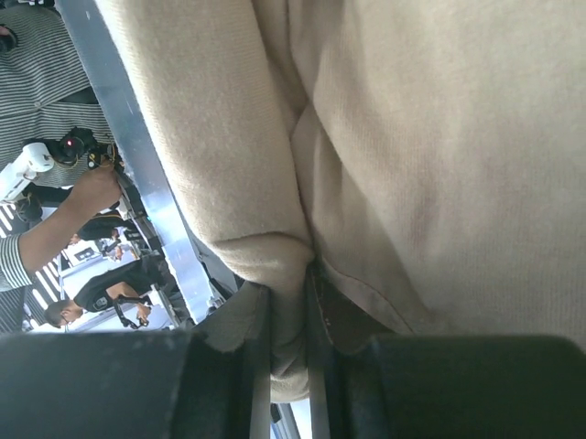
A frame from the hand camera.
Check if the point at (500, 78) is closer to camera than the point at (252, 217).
yes
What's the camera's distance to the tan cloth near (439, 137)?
around 83 millimetres
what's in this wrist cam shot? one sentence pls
A dark gripper is pinching a bunched-up piece of tan fabric, with people handling equipment in the background at the left.
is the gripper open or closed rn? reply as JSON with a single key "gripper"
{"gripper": "closed"}
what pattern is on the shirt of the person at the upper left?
thin stripes
